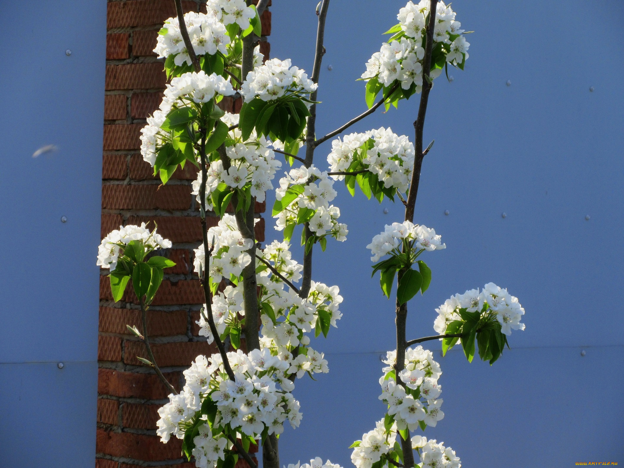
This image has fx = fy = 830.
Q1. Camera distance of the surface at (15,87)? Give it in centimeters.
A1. 209 centimetres.

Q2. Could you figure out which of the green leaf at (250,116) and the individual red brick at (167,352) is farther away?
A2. The individual red brick.

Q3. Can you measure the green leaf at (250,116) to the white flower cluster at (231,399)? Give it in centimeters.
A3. 46 centimetres.

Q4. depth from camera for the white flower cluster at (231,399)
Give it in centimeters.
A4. 129 centimetres.

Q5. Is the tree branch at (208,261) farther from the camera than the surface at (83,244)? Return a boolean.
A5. False

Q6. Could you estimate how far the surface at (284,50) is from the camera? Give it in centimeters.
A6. 240 centimetres.

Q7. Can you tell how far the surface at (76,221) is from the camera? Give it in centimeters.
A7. 211 centimetres.

